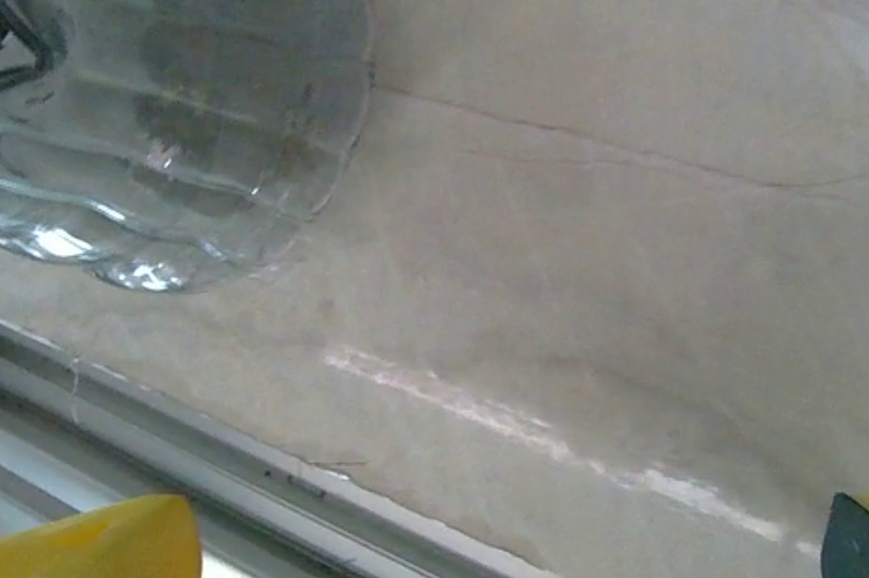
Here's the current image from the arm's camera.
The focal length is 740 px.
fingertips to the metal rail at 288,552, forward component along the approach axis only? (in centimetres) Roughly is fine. 6 centimeters.
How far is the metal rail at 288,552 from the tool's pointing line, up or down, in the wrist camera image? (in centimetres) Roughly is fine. Down: 8 centimeters.
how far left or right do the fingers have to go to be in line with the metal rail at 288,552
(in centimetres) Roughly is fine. Left: 6 centimeters.
